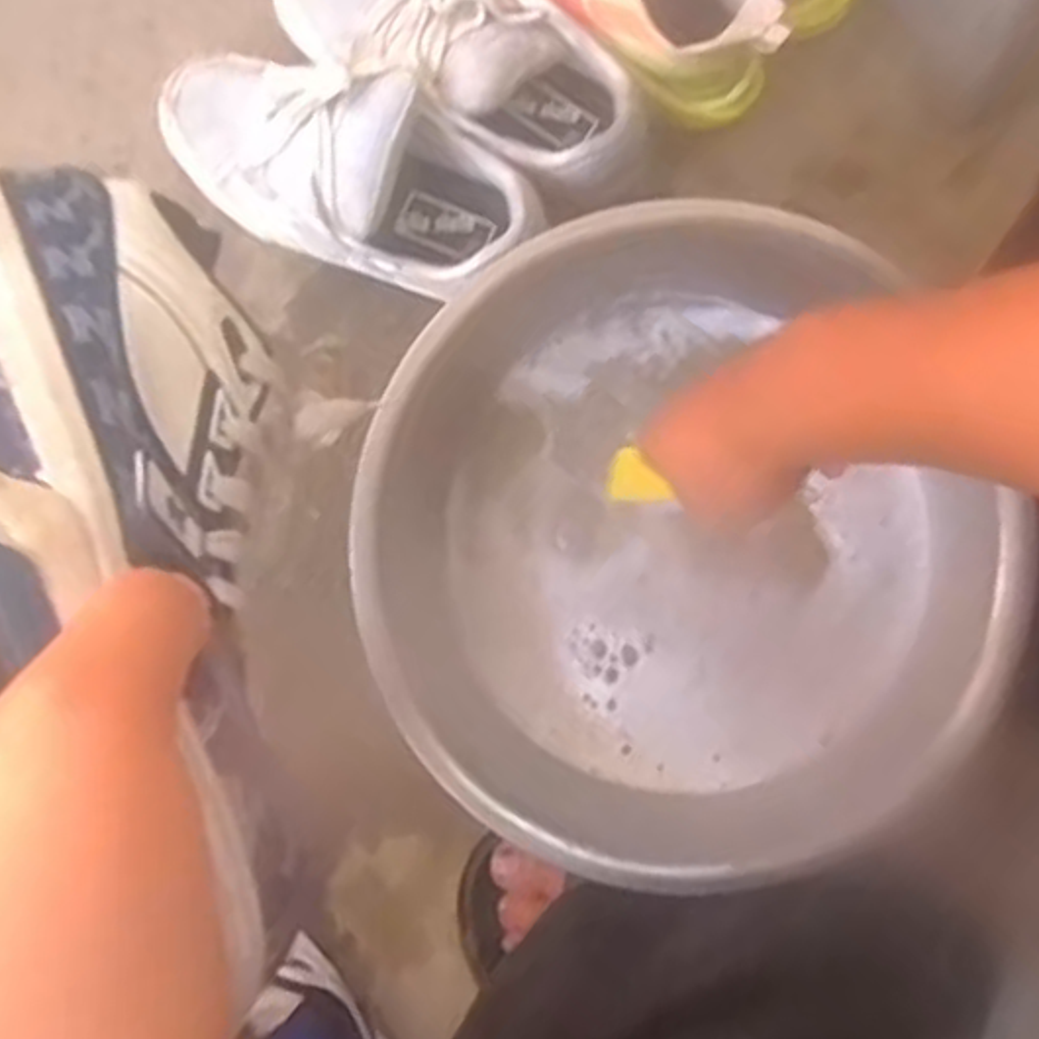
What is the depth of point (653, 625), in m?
0.64
